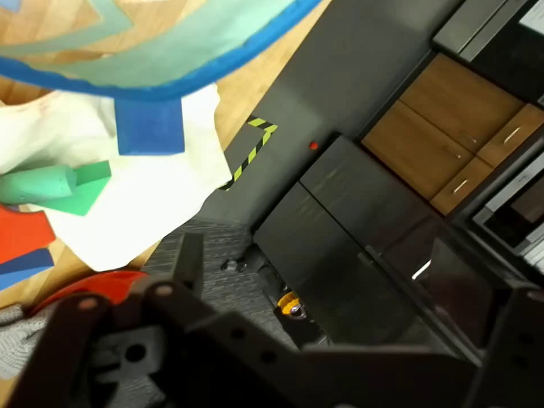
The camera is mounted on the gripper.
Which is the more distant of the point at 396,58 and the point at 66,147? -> The point at 396,58
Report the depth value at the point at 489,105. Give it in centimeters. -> 238 cm
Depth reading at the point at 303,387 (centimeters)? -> 7 cm
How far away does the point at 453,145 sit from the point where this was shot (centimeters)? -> 250 cm
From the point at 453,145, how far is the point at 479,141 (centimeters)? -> 14 cm
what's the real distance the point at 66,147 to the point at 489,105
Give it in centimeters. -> 243 cm
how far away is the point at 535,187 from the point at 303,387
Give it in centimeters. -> 270 cm
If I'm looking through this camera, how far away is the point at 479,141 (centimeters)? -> 240 cm
